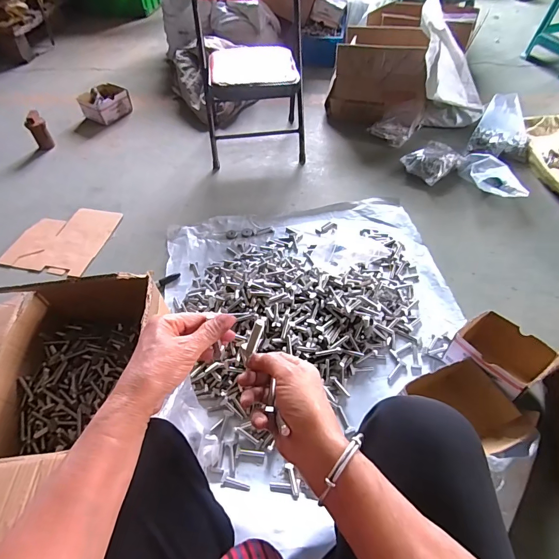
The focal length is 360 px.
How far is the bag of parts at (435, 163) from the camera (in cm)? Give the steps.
Endpoints: (411, 175), (449, 146)
Actual span ~ 15.5 cm
Span in pixels = sqrt((449 - 411)**2 + (175 - 146)**2) = 48 px
Distance = focal length * actual span / span in pixels = 360 * 15.5 / 48 = 116.2 cm
